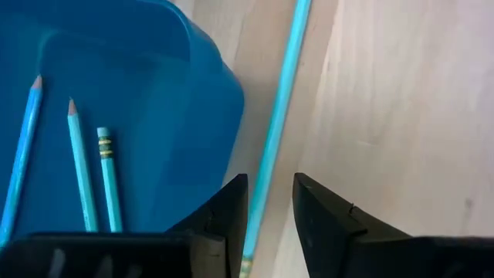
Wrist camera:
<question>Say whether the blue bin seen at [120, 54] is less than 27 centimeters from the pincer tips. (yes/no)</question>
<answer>yes</answer>
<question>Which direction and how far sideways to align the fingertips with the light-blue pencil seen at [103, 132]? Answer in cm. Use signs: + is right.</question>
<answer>-10.4</answer>
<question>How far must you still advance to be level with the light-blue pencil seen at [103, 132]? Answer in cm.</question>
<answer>5.6</answer>
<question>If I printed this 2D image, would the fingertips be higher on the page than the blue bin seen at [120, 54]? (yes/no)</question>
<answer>no</answer>
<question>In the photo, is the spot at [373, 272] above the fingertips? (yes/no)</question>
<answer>no</answer>
